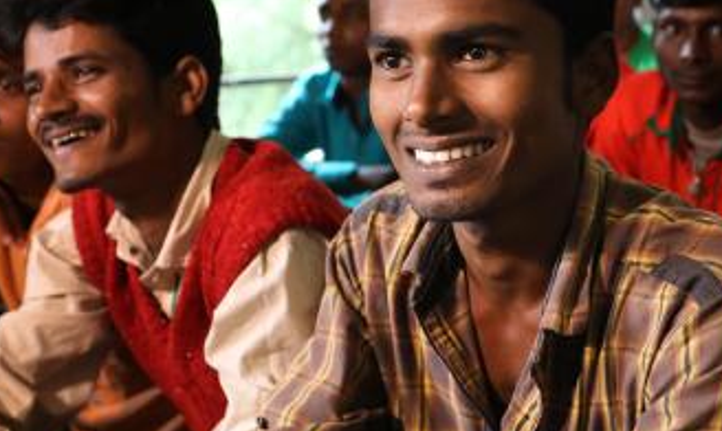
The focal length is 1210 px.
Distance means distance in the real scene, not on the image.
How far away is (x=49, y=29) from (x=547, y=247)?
0.79 metres

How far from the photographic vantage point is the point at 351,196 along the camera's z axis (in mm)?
3609

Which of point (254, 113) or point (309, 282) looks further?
point (254, 113)

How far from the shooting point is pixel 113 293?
5.69ft

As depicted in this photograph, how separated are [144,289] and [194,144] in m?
0.21

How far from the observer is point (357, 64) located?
3812 millimetres

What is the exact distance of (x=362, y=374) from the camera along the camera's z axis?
131 cm

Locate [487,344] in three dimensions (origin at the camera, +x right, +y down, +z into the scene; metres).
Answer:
(0.14, 0.14, 1.28)

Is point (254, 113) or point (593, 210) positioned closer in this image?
point (593, 210)

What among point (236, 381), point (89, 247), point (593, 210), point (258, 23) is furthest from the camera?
point (258, 23)

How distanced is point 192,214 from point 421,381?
18.3 inches

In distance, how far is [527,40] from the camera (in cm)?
117

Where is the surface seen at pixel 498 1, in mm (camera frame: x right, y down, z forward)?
(132, -203, 1162)

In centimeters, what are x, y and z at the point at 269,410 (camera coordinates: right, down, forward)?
(-10, 21, 132)

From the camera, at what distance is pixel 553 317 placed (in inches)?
45.6

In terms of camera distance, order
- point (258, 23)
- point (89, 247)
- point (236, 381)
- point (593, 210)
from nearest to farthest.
point (593, 210) < point (236, 381) < point (89, 247) < point (258, 23)

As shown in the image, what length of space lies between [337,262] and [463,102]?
265 mm

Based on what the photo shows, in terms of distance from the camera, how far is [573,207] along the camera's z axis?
1222 millimetres

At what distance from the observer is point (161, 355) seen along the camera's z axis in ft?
5.58

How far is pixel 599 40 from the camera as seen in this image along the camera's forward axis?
1248 mm

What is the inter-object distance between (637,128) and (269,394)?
64.8 inches

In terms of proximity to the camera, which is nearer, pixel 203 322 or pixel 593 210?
pixel 593 210

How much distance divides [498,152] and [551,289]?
5.7 inches
